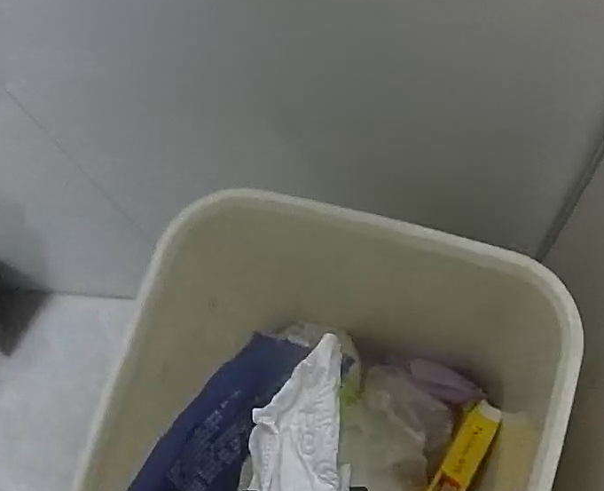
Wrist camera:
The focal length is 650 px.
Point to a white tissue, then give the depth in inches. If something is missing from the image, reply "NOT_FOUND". (x=303, y=453), 4.8 inches
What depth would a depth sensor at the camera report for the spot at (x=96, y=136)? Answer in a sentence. The z-distance from the camera to the spot at (x=96, y=136) is 13.9 inches.
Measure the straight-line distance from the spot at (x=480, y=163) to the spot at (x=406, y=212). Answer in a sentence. The segment joining the spot at (x=480, y=163) and the spot at (x=406, y=212) has a length of 2.8 inches.
